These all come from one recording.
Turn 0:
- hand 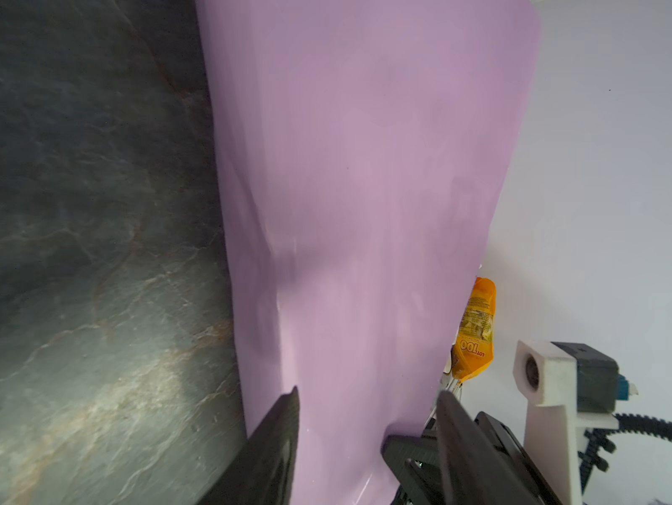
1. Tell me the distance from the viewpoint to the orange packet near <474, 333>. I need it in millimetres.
488
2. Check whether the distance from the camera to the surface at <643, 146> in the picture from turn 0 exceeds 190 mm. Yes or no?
Yes.
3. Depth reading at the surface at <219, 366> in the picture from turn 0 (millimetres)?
151
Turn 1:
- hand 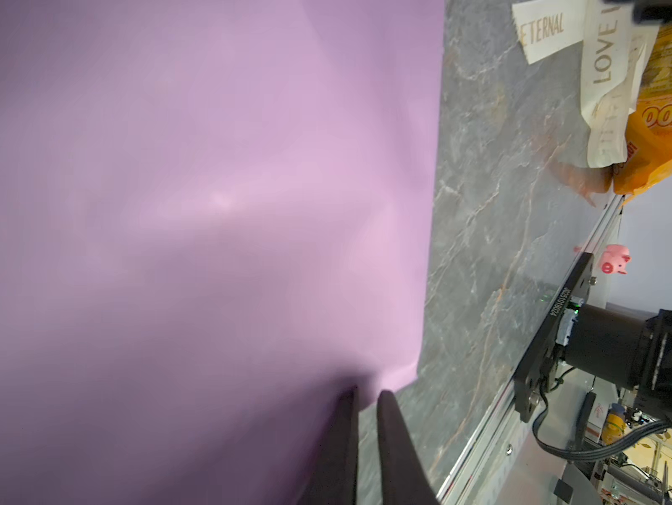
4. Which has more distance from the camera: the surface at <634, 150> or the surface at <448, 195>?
surface at <634, 150>
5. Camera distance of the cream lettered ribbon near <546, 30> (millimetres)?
141
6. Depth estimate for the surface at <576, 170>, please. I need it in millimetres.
225
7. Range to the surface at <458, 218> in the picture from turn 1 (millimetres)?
125
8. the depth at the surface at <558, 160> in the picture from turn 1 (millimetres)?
192
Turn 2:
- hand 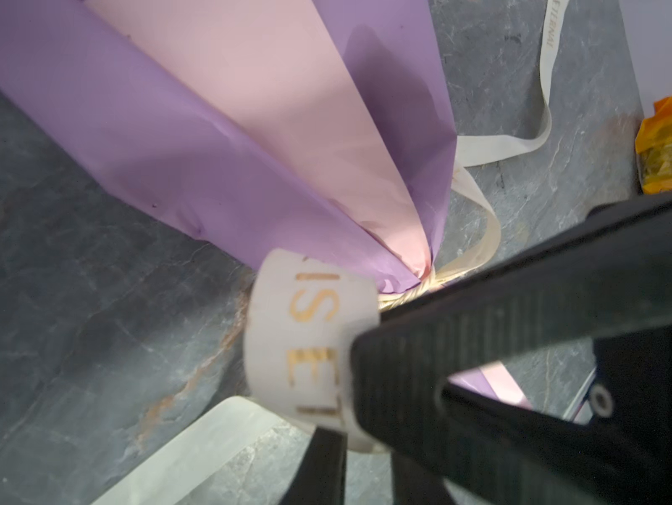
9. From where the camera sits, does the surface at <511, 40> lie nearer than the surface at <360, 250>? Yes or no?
No.
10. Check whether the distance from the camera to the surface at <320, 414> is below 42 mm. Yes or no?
No.
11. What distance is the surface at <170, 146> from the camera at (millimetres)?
106
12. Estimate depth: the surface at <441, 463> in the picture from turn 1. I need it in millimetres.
167
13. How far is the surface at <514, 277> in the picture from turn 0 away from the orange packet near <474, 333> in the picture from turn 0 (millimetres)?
175
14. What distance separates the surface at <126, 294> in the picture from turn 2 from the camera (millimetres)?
151
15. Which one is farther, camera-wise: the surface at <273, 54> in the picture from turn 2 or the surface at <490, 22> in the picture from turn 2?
surface at <490, 22> in the picture from turn 2
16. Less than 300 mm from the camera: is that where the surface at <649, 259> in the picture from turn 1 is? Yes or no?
No.
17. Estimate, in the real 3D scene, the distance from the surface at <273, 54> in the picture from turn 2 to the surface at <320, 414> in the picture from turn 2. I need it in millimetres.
114
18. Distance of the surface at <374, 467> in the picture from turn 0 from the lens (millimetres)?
191
